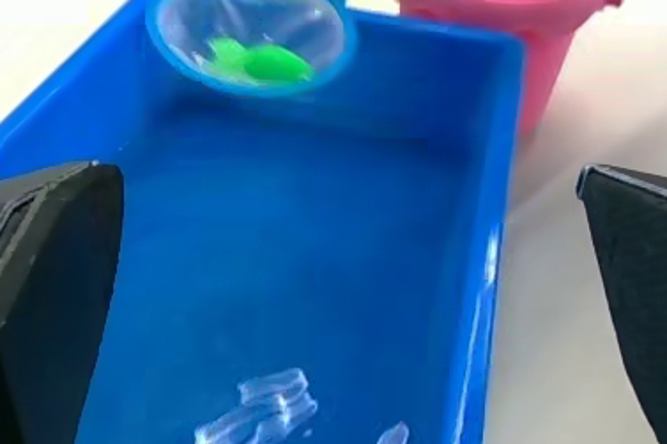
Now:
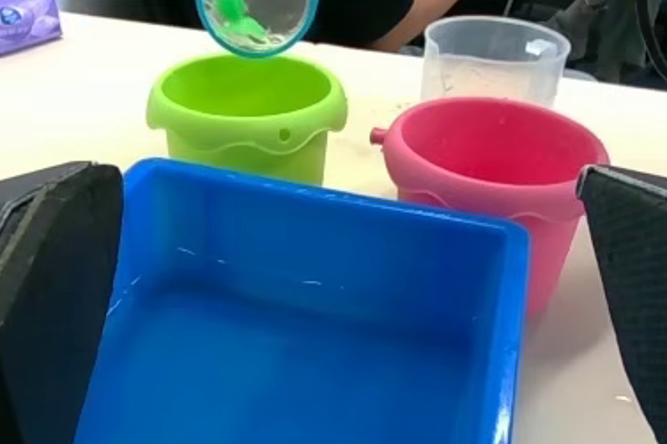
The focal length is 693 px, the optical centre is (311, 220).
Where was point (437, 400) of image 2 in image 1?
[435, 203]
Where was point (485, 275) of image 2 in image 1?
[483, 87]
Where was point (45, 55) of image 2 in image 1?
out of view
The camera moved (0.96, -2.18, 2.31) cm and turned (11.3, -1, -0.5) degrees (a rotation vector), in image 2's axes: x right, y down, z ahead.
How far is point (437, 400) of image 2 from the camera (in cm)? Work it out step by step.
In image 1: (435, 203)
Lens distortion: small
With the camera's turn undone = (435, 203) rotated by (-11.3, 1, 0.5) degrees = (449, 342)
Shift in y = 342 - 400 = -58 px
Pixels from centre = 342 - 220 = 122 px
Depth = (focal length * move down - pixels from centre * move ahead) / shift = (693 * (-2.18) - 122 * 2.31) / (-58) = (-1510.74 - 281.82) / (-58) = -1792.56 / (-58) = 30.9 cm
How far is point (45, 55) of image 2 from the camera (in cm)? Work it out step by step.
In image 1: out of view, so can't triangulate
Depth ≈ 71.2 cm
